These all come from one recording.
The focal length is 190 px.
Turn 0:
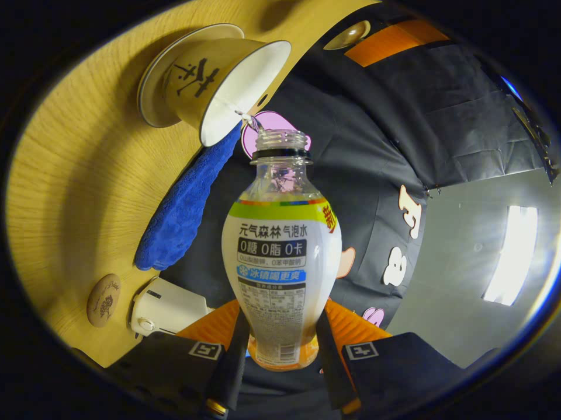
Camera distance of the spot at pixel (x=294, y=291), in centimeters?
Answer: 7.3 centimetres or so.
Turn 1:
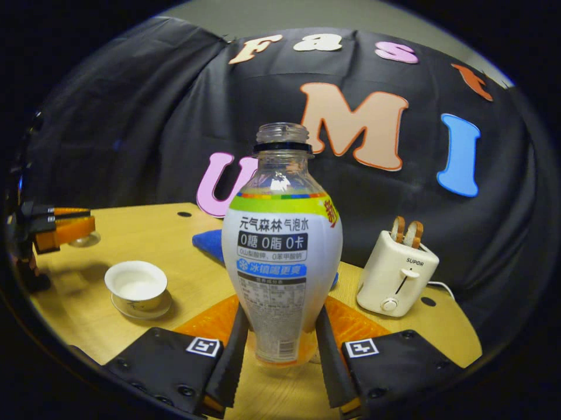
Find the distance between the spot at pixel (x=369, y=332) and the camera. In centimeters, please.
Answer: The spot at pixel (x=369, y=332) sits about 7.8 centimetres away.
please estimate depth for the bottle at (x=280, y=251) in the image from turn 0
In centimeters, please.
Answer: Depth: 7.0 centimetres.
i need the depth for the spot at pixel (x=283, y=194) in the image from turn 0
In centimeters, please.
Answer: Somewhere near 8.3 centimetres.
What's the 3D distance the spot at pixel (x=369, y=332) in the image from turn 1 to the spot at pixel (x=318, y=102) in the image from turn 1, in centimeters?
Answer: Around 71.8 centimetres.
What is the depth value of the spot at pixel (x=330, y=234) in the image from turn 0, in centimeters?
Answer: It's 7.9 centimetres away.
